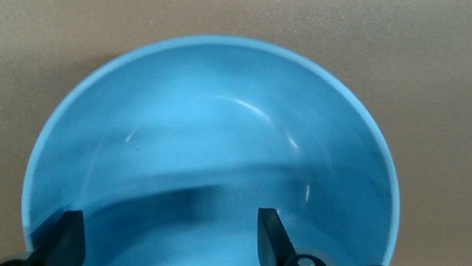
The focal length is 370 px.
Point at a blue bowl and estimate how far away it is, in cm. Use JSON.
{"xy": [193, 132], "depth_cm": 16.5}
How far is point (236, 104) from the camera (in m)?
0.163
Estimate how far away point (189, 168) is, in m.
0.168
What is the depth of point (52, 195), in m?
0.144
